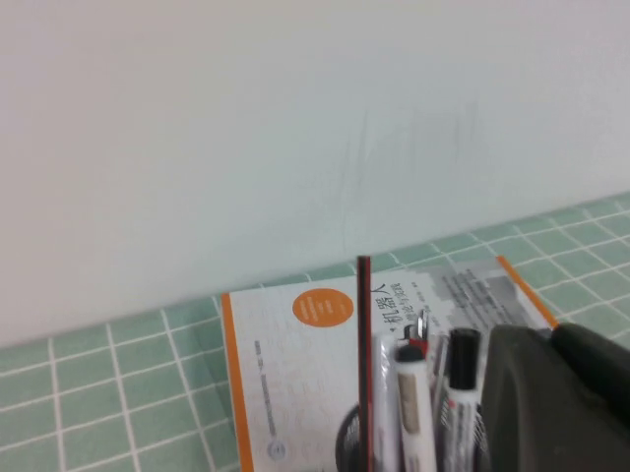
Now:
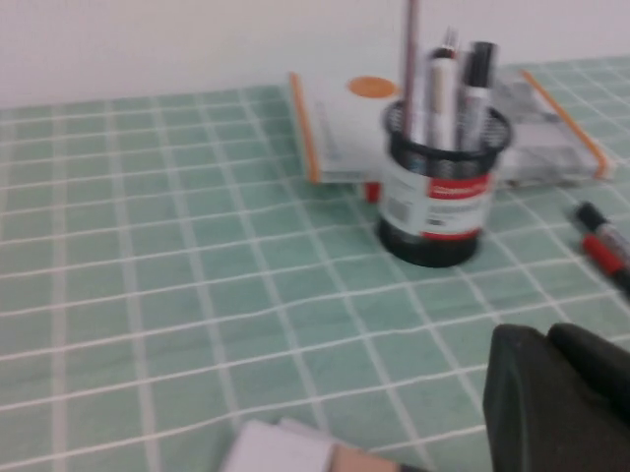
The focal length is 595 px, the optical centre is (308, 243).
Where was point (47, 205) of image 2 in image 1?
out of view
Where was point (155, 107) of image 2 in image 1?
[53, 357]
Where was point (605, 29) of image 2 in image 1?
[580, 182]
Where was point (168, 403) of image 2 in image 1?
out of view
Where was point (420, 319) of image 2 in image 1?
out of view
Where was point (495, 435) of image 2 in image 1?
on the gripper
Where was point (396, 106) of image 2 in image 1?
[351, 413]
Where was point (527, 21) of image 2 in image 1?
[490, 189]
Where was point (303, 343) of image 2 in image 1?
out of view
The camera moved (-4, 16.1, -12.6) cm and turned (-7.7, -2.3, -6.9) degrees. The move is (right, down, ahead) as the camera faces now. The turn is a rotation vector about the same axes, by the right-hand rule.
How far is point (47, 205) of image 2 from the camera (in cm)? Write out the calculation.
Match in image 1: out of view, so can't triangulate
Depth by eye ≈ 53.4 cm
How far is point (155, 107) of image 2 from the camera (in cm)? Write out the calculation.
Match in image 1: (53, 357)
Lens distortion: small
Without the rotation = (53, 357) rotated by (7.7, 2.3, 6.9) degrees = (77, 246)
Disparity in y = 246 - 107 = 139 px
Pixels from centre = 246 - 243 = 3 px
Depth = (focal length * move down - pixels from centre * move ahead) / disparity = (595 * 16.1 - 3 * (-12.6)) / 139 = (9579.5 - (-37.8)) / 139 = 9617.3 / 139 = 69.2 cm
